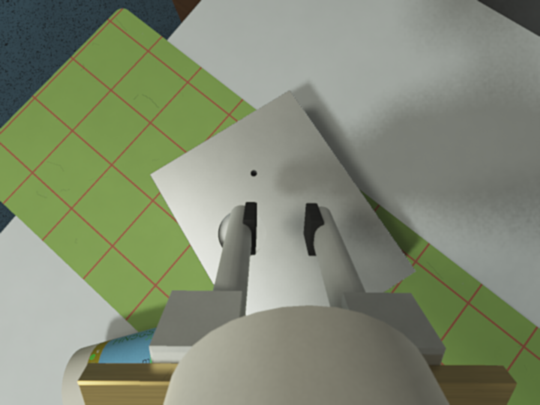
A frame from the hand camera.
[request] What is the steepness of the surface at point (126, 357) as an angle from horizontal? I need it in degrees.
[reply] 35
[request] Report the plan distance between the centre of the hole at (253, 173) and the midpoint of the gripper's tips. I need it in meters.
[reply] 0.043
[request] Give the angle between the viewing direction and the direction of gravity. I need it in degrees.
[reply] 9
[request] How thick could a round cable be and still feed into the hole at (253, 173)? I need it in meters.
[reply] 0.005
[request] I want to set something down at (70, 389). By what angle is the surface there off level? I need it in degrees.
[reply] 11
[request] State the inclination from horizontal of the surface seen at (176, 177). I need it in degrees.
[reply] 0
